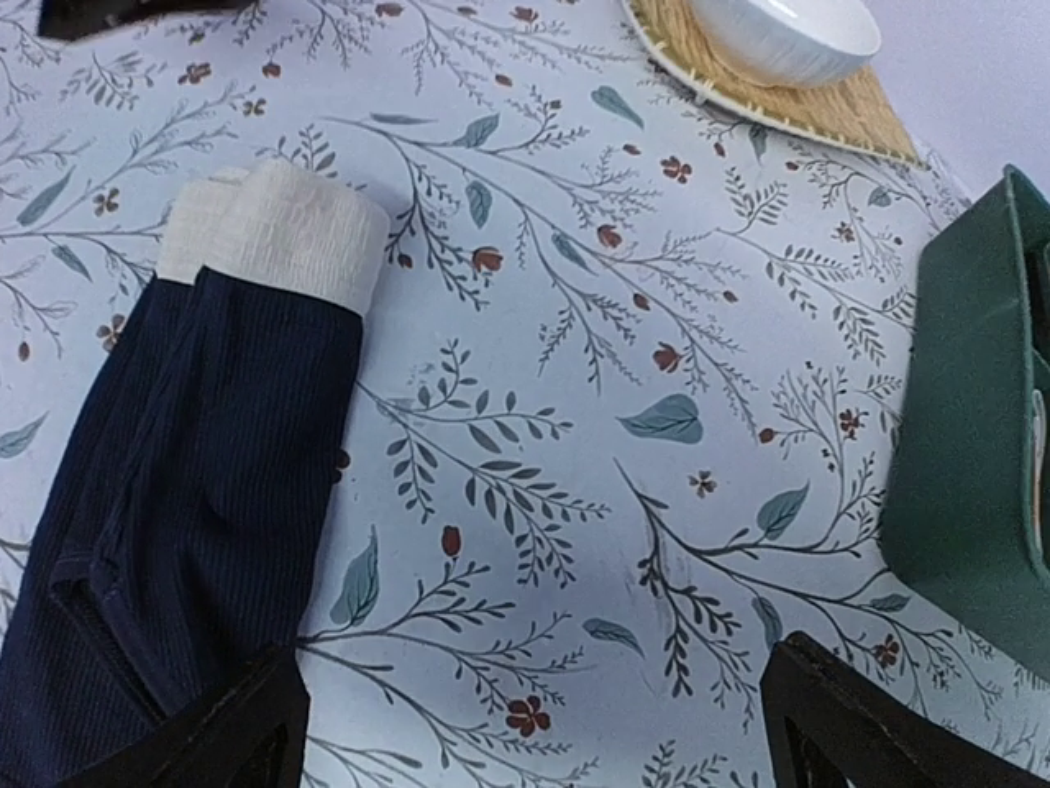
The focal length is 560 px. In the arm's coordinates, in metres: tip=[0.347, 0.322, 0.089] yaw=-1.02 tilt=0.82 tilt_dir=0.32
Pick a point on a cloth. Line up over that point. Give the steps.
Cloth: at (169, 567)
Spot straight below the gripper: (478, 640)
Error right in the picture ~ -0.090 m
Error up in the picture ~ 0.016 m
Picture right, in the arm's axes = (cos(yaw), sin(yaw)) = (cos(-1.02), sin(-1.02)) = (0.523, -0.852)
Picture up, in the arm's axes = (-sin(yaw), cos(yaw)) = (0.852, 0.523)
Move = error right * picture right + error up * picture up = -0.090 * (0.523, -0.852) + 0.016 * (0.852, 0.523) = (-0.033, 0.085) m
Target = tip + move = (0.347, 0.322) + (-0.033, 0.085) = (0.314, 0.407) m
Distance to move = sqrt((-0.033)**2 + 0.085**2) = 0.091 m
Lined up to begin with (within 0.02 m)? 0.091 >= 0.02, so no
